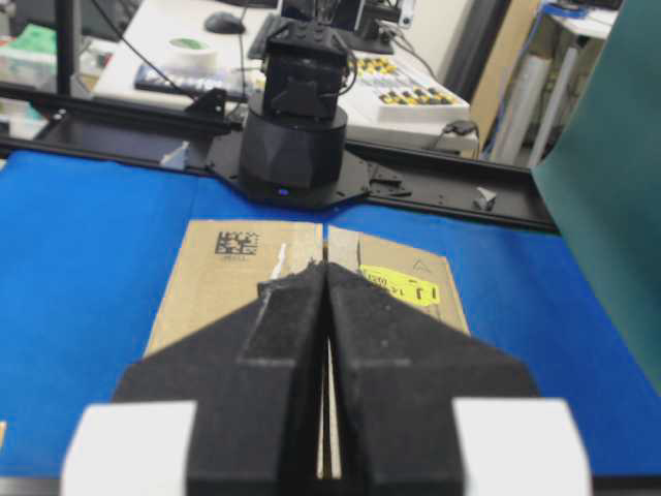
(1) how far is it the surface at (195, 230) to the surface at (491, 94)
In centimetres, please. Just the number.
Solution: 244.6
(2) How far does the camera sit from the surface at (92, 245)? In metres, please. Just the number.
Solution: 0.649
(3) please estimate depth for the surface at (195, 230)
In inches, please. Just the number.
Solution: 19.7
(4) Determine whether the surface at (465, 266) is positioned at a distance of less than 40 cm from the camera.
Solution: no
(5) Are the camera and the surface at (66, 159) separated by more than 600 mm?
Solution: yes
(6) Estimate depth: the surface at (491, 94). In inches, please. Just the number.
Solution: 107.6
